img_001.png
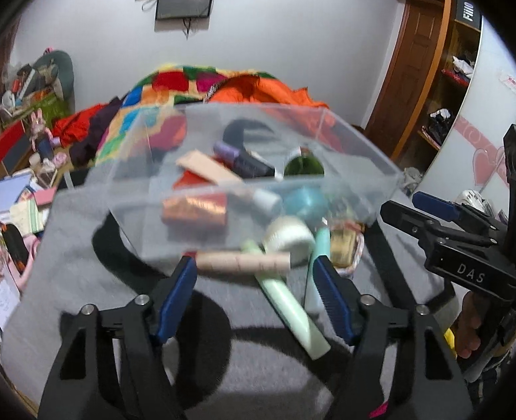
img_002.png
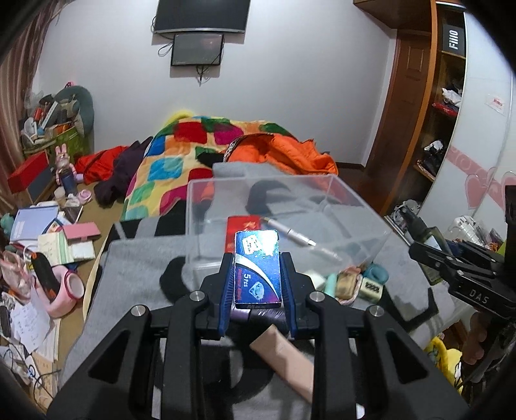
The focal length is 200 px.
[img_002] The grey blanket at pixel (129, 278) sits 20.9 cm from the camera.
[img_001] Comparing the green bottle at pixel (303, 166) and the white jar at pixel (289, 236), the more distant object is the green bottle.
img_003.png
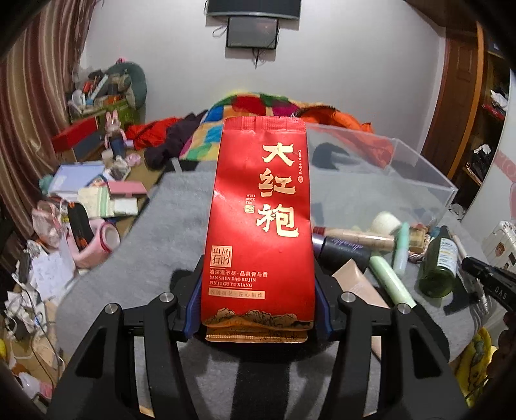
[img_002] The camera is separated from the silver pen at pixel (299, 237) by 29.9 cm.
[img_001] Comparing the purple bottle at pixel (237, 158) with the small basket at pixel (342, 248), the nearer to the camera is the small basket.
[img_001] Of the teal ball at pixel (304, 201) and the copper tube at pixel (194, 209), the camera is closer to the copper tube.
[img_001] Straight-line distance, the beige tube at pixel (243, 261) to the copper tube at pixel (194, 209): 4.9 cm.
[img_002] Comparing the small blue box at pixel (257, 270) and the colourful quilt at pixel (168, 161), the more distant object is the colourful quilt.
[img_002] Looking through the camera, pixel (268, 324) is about 17.3 cm away.
